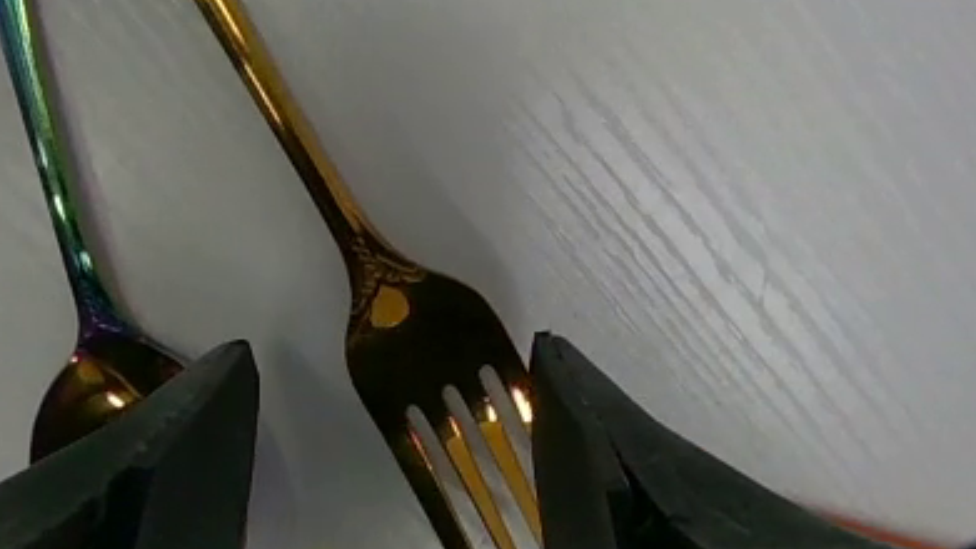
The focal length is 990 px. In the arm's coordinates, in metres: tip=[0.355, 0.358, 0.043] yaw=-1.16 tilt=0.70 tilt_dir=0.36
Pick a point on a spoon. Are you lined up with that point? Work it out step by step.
Spoon: at (118, 365)
Where the gripper would land, going straight down: (392, 339)
Error right in the picture ≈ -0.044 m
Error up in the picture ≈ -0.003 m
Picture right, in the arm's axes = (cos(yaw), sin(yaw)) = (cos(-1.16), sin(-1.16)) = (0.399, -0.917)
Picture up, in the arm's axes = (-sin(yaw), cos(yaw)) = (0.917, 0.399)
Move = error right · picture right + error up · picture up = -0.044 · (0.399, -0.917) + (-0.003) · (0.917, 0.399) = (-0.020, 0.039) m
Target = tip + move = (0.355, 0.358) + (-0.020, 0.039) = (0.335, 0.397) m
Length of the move = √((-0.020)² + 0.039²) = 0.044 m
Lined up (within 0.02 m)? 0.044 ≥ 0.02, so no
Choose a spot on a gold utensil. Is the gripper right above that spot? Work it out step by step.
Gold utensil: at (425, 335)
Where the gripper would land, going straight down: (392, 339)
Error right in the picture ≈ 0.005 m
Error up in the picture ≈ 0.000 m
Picture right, in the arm's axes = (cos(yaw), sin(yaw)) = (cos(-1.16), sin(-1.16)) = (0.399, -0.917)
Picture up, in the arm's axes = (-sin(yaw), cos(yaw)) = (0.917, 0.399)
Move = error right · picture right + error up · picture up = 0.005 · (0.399, -0.917) + 0.000 · (0.917, 0.399) = (0.002, -0.005) m
Target = tip + move = (0.355, 0.358) + (0.002, -0.005) = (0.357, 0.353) m
Length of the move = √(0.002² + (-0.005)²) = 0.005 m
Lined up (within 0.02 m)? 0.005 < 0.02, so yes
